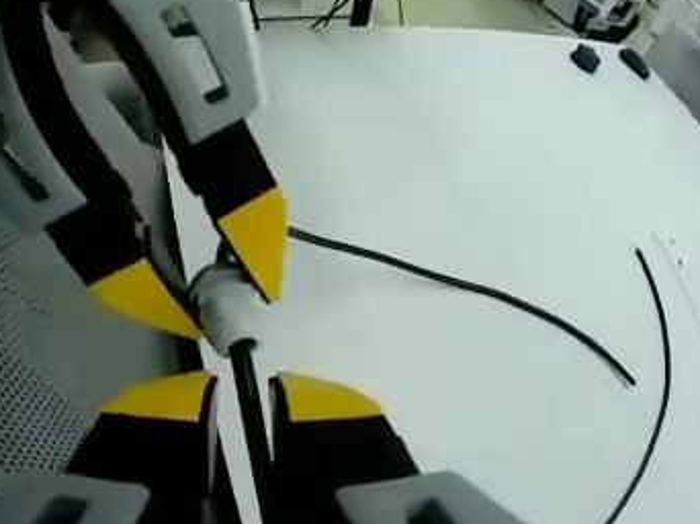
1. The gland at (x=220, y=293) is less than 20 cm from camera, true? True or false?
true
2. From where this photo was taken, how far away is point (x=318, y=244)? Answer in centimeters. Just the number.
35.2
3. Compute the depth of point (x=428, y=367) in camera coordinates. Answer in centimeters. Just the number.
32.1
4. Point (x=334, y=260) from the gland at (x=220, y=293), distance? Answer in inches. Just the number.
8.9
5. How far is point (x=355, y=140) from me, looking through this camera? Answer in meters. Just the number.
0.428
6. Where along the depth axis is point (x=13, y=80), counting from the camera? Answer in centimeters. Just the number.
6.6
